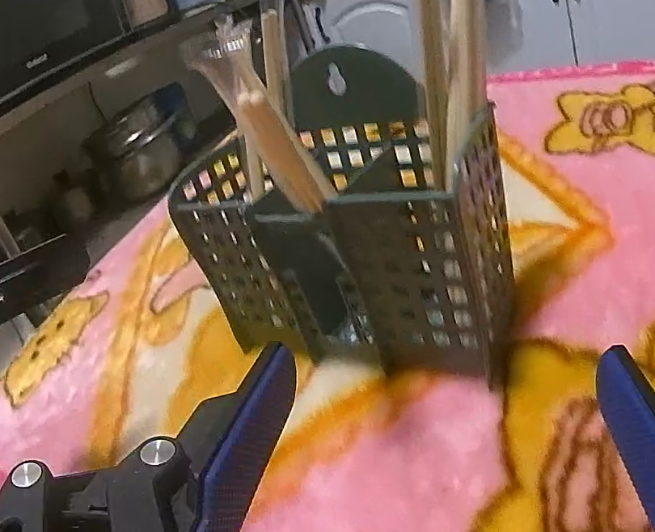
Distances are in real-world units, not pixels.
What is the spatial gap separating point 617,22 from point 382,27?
71.8 cm

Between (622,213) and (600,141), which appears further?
(600,141)

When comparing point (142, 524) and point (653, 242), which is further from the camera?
point (653, 242)

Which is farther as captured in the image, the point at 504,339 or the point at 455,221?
the point at 504,339

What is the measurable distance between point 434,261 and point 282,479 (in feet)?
0.443

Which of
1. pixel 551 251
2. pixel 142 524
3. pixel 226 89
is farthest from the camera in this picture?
pixel 551 251

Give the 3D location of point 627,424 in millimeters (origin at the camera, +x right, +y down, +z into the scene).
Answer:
(61, 35, 87)

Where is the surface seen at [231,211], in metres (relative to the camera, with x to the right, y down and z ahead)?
(-0.050, -0.027, 0.252)

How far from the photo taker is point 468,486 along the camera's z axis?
19.7cm

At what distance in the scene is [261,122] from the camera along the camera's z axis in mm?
169

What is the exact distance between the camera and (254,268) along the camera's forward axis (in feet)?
0.893

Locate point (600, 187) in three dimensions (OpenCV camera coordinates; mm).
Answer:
(201, -57, 325)

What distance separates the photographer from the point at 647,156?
1.098 feet

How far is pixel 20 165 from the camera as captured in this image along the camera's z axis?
1.132 meters

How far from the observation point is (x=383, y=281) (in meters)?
0.230

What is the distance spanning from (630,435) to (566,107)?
18.18 inches

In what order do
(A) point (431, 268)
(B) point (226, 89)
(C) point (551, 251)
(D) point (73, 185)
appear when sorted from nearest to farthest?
(B) point (226, 89), (A) point (431, 268), (C) point (551, 251), (D) point (73, 185)

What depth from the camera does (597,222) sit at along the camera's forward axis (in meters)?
0.296

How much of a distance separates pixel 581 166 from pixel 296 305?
255 mm

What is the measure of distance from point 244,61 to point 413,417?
18.0cm

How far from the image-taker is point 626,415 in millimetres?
88

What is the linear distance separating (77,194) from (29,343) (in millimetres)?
771

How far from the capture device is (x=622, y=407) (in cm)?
9.0
